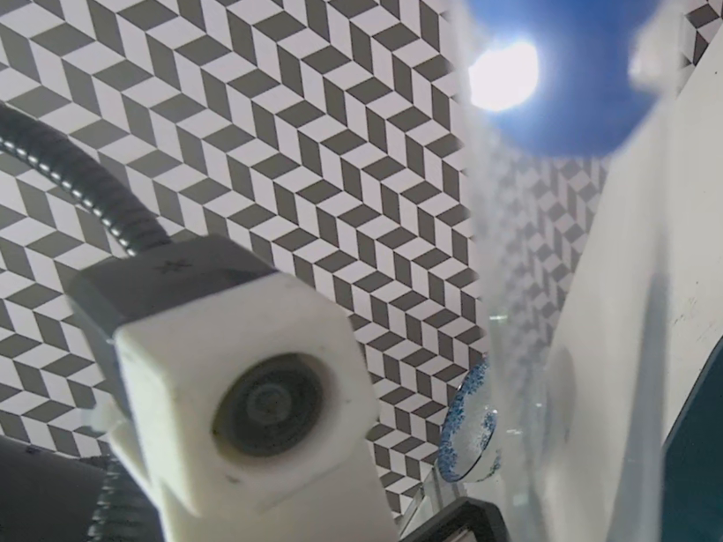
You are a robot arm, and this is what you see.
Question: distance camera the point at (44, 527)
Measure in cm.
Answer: approximately 18.5 cm

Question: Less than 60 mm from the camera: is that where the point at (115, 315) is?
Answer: no

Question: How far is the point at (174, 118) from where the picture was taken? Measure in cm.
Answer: approximately 58.5 cm

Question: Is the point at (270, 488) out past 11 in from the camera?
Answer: no

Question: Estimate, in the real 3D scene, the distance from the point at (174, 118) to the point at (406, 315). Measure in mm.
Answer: approximately 252 mm

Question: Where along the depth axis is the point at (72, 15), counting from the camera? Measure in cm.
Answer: approximately 56.1 cm

